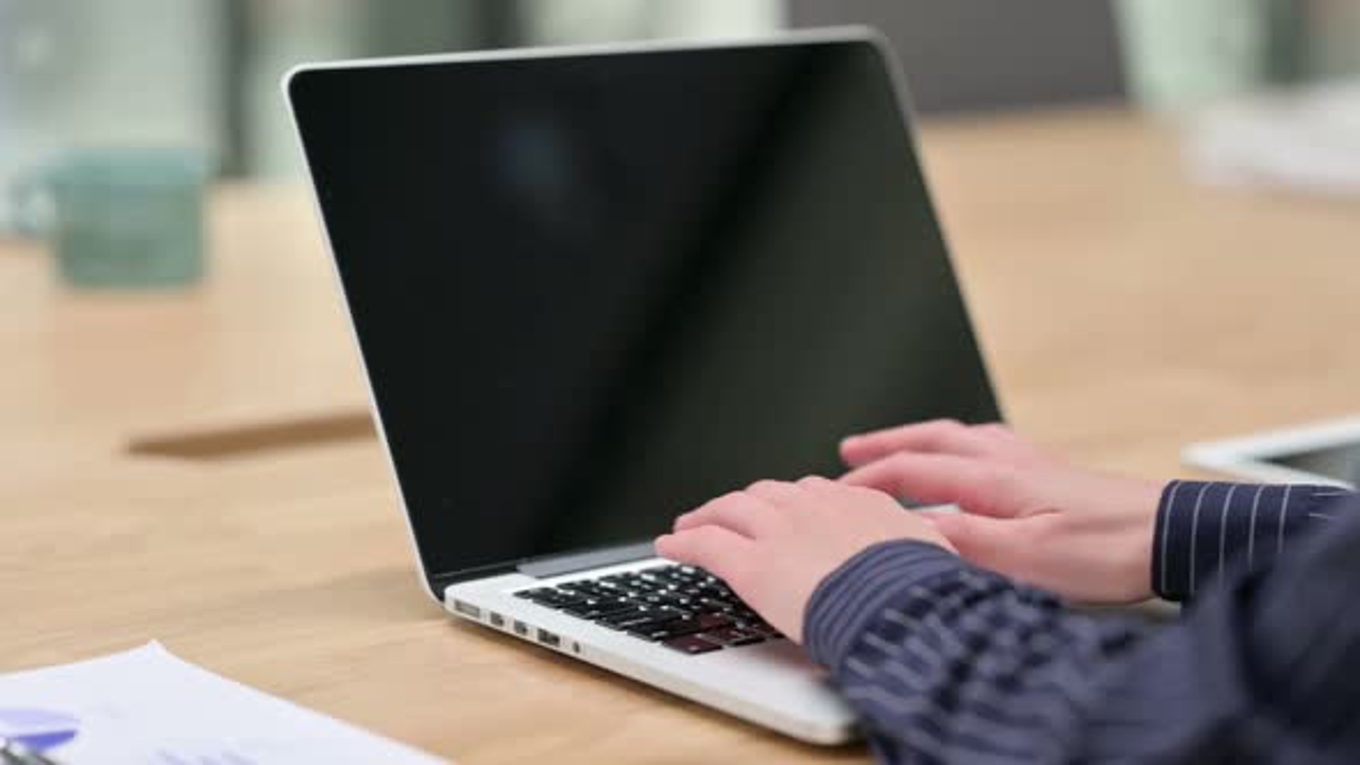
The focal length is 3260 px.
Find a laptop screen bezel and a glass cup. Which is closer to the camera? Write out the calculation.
Laptop screen bezel: at (607, 49), depth ≈ 130.5 cm
Glass cup: at (123, 215), depth ≈ 178.9 cm
Compare the depths: 130.5 < 178.9
Closer: laptop screen bezel
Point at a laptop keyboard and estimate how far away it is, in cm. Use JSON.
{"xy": [662, 609], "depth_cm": 113.2}
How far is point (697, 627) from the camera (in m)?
1.112
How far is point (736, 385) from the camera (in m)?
1.296
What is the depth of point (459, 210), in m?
1.235
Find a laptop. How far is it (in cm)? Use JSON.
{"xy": [630, 321], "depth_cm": 127.7}
